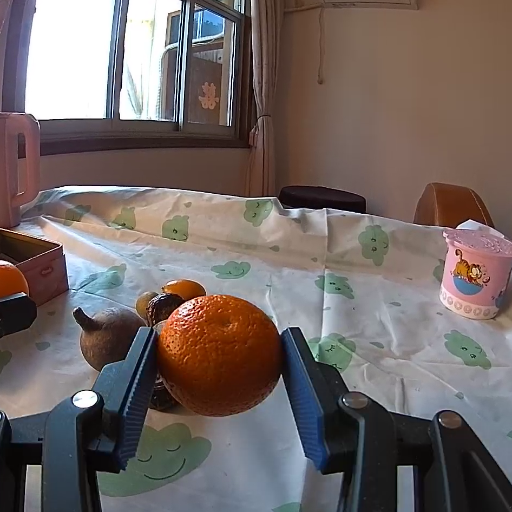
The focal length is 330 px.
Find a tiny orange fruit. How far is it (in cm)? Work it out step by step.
Position in the image: (181, 290)
Opposite edges: (162, 290), (204, 290)
Size in the image = 204 - 162 = 42 px
Actual size: about 3.7 cm
Distance from the camera = focal length * actual size / size in the image = 330 * 3.7 / 42 = 29.1 cm
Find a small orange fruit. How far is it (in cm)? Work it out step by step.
Position in the image: (220, 348)
Opposite edges: (157, 355), (282, 355)
Size in the image = 282 - 157 = 125 px
Actual size: about 4.2 cm
Distance from the camera = focal length * actual size / size in the image = 330 * 4.2 / 125 = 11.1 cm
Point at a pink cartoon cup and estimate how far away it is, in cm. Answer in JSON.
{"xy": [479, 263], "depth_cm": 27.4}
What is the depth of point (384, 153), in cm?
216.7
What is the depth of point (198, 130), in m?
2.085
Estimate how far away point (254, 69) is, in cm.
217.8
